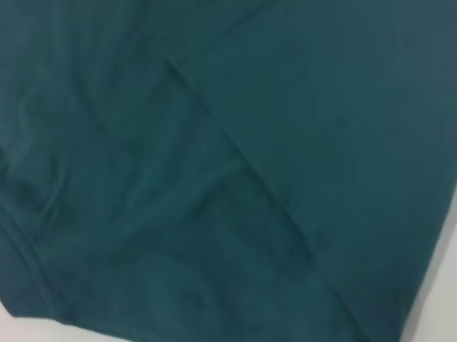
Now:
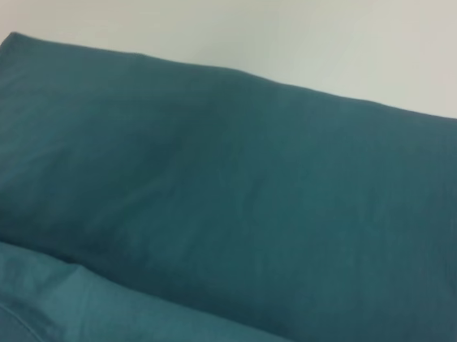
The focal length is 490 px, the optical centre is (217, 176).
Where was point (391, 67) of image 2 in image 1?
out of view
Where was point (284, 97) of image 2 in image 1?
out of view
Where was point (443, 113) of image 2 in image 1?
out of view
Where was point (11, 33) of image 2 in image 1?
out of view
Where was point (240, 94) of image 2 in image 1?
out of view
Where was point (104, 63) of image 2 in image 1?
out of view
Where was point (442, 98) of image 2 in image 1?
out of view
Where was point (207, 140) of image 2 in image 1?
out of view
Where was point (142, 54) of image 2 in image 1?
out of view
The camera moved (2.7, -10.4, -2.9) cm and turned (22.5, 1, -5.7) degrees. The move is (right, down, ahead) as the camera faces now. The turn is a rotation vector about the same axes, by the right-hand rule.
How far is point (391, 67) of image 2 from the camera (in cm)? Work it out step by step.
In image 1: out of view, so can't triangulate
Depth by eye: about 43.5 cm
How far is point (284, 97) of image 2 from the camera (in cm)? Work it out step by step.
In image 1: out of view, so can't triangulate
Depth by eye: about 44.4 cm
